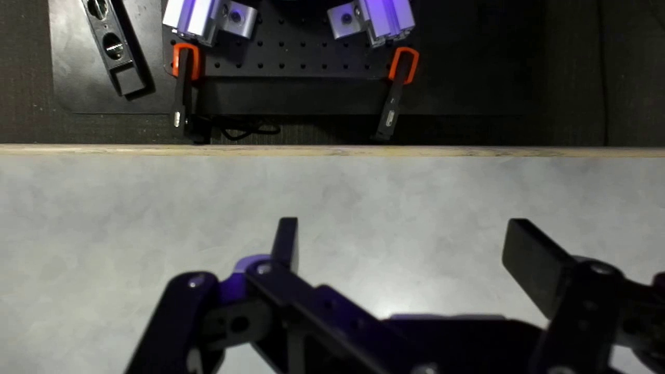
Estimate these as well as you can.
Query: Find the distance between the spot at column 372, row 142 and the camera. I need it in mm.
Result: 512
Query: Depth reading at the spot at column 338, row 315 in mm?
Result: 88
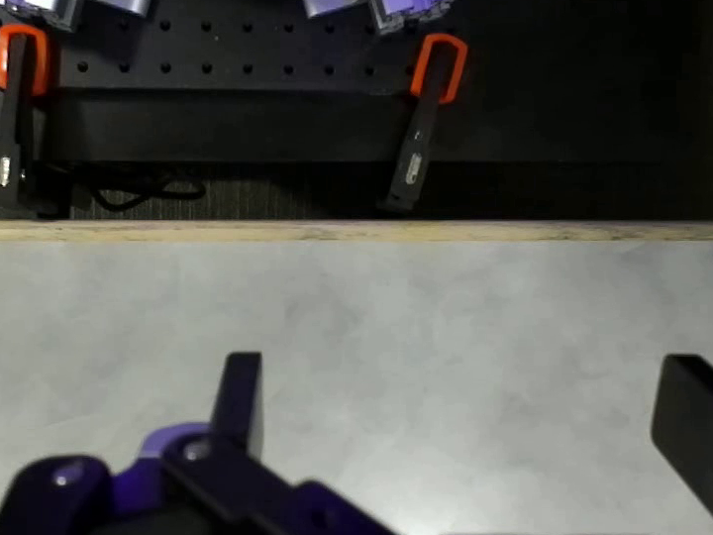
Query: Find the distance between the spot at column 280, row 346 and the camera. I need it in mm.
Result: 454
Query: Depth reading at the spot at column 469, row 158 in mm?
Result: 485
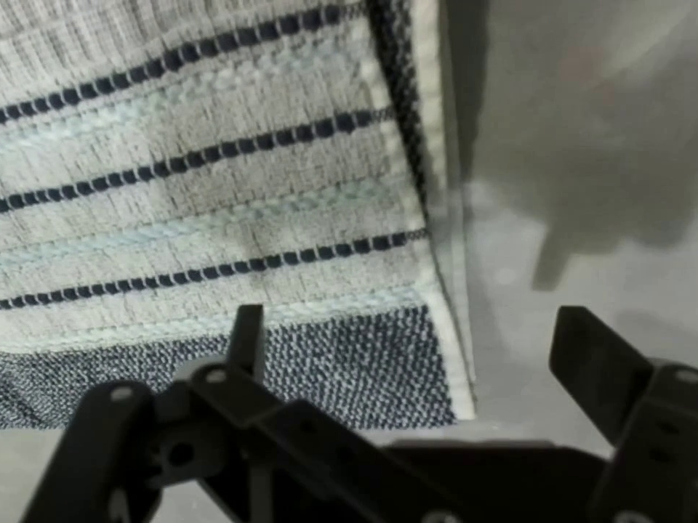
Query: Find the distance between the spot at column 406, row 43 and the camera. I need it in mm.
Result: 142
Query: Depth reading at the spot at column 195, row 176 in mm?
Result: 164
